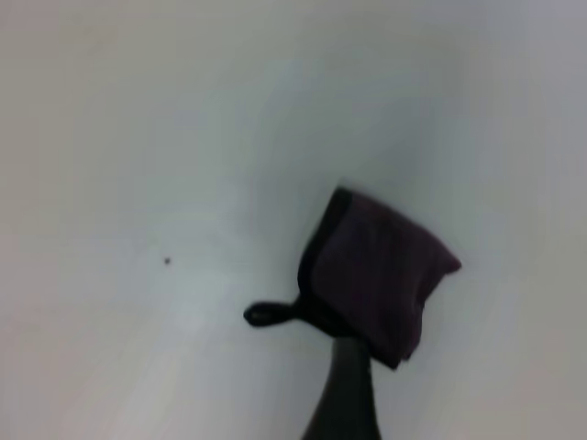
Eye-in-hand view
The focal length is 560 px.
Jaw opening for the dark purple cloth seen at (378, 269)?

8.9 cm

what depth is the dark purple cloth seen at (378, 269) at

42.7 cm

